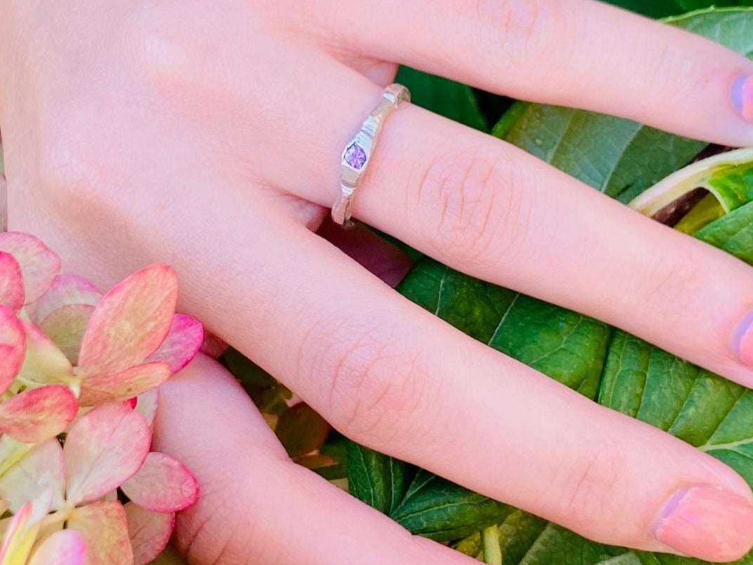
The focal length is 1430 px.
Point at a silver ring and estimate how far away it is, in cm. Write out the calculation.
Pixel: (363, 150)
Opposite edges: (333, 221), (395, 83)
Size in pixels = sqrt((395 - 333)^2 + (221 - 83)^2) = 151 px
Actual size ≈ 1.9 cm
Depth = focal length * actual size / size in pixels = 1430 * 1.9 / 151 = 18.0 cm
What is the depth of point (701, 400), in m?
0.167
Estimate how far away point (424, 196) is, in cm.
18.0
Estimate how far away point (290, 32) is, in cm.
18.7
